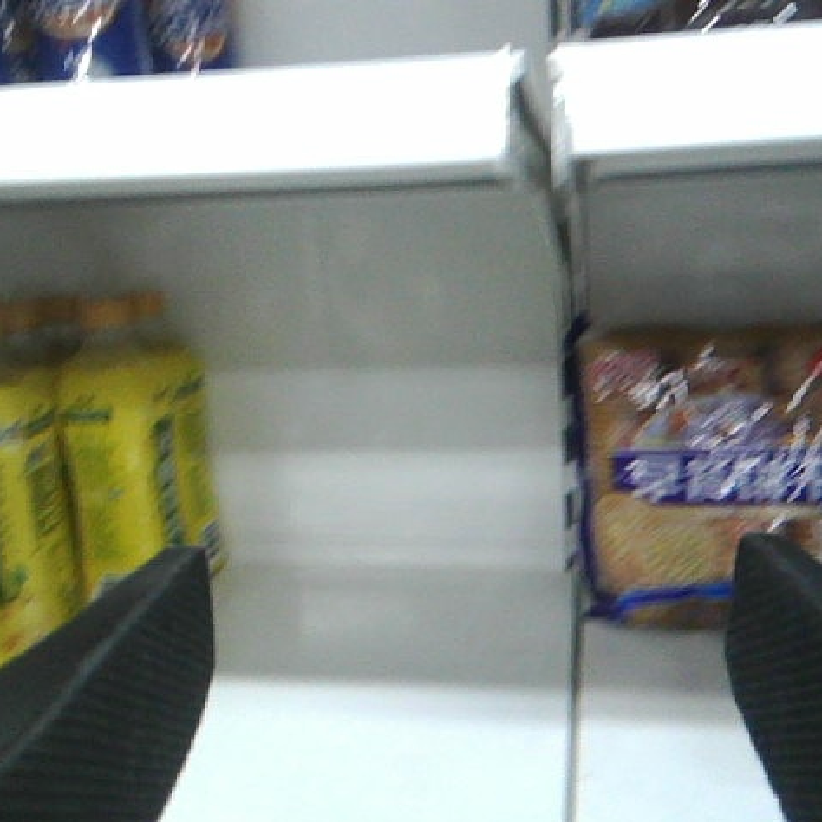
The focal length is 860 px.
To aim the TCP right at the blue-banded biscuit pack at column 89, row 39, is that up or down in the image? Up
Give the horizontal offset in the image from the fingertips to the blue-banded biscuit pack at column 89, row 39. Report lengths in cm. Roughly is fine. Left by 19cm
